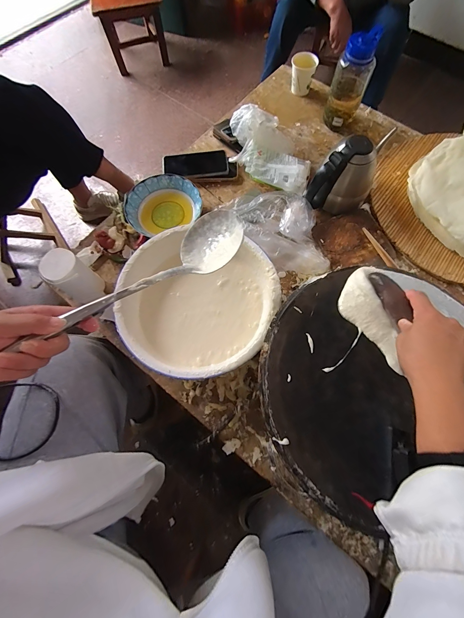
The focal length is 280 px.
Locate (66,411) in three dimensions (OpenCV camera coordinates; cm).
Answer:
(-25.2, 15.3, 47.2)

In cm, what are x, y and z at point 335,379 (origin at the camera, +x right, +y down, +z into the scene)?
(15.4, 10.0, 41.5)

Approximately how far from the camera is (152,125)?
4.413 ft

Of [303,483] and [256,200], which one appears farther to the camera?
[256,200]

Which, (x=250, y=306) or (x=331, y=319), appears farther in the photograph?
(x=250, y=306)

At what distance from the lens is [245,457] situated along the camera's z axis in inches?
21.05

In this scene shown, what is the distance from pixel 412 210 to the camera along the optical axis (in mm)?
644

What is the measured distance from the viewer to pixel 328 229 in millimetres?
634

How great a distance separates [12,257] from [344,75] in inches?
53.56

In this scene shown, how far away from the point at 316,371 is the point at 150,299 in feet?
1.145

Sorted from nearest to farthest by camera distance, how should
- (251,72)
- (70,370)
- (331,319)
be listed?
(331,319)
(70,370)
(251,72)

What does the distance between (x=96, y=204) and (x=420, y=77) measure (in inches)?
77.43

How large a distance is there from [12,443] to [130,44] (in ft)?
6.092

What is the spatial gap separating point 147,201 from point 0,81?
0.477 m

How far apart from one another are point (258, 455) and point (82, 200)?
1122 mm

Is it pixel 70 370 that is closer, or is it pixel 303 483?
pixel 303 483

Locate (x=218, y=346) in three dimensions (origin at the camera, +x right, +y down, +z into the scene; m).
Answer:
(-0.021, 0.067, 0.543)

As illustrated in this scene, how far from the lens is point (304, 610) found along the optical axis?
42.9 centimetres

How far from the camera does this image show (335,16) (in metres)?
0.890

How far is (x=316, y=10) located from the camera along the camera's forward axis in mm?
936

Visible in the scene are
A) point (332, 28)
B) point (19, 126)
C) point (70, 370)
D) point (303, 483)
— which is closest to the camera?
point (303, 483)

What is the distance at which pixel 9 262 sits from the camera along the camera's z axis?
1.217 metres

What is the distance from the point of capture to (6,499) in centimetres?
25.3
